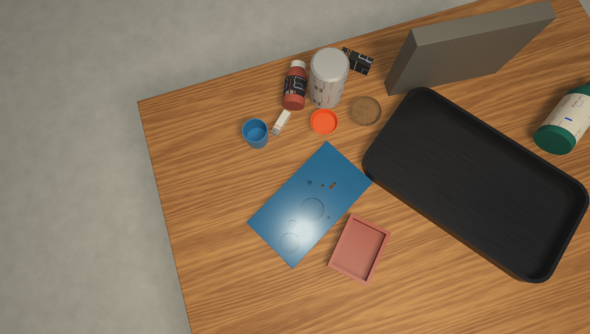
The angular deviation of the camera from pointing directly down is 14°.
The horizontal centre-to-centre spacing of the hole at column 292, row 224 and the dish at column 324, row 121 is 20.6 cm.
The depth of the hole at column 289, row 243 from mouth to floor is 0.7 cm.
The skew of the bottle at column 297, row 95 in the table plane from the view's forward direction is 8°.
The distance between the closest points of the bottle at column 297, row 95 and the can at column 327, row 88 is 0.4 cm.
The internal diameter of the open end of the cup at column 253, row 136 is 4.4 cm.
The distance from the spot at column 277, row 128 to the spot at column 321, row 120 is 9.1 cm.
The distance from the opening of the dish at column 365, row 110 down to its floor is 1.0 cm.
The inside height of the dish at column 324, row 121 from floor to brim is 1.1 cm.
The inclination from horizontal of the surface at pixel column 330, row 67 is 0°.
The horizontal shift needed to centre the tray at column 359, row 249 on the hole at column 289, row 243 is 12.3 cm.
